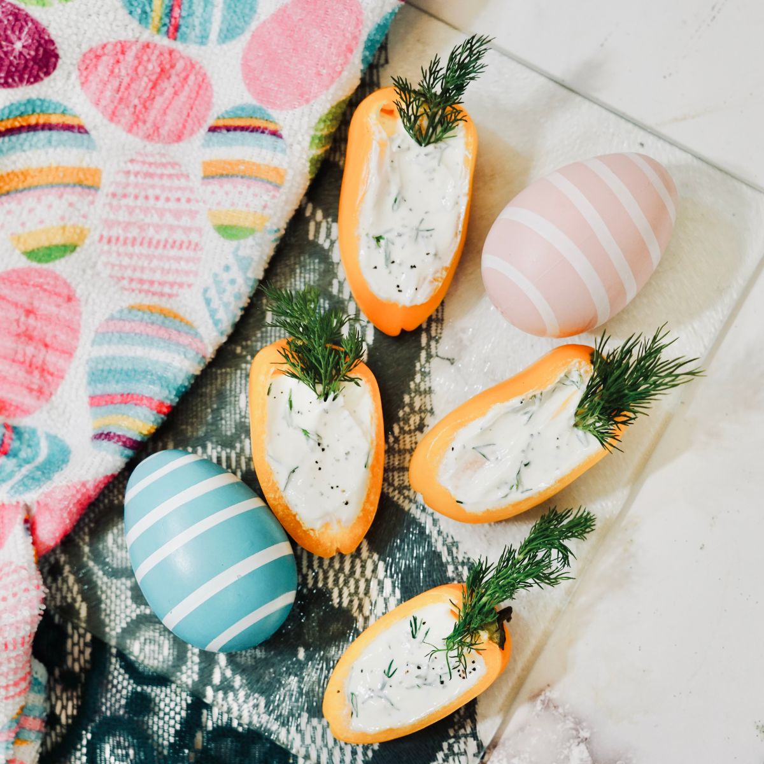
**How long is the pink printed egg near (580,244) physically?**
5.7 centimetres

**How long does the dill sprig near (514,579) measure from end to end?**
5.7 centimetres

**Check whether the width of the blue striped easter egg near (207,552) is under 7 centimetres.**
yes

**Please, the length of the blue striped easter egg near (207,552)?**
5.7 centimetres

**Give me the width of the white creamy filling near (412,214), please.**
2.8 centimetres

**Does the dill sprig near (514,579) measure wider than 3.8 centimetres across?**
no

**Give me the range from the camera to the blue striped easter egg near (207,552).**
27.6 centimetres

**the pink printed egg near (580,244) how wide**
4.0 centimetres

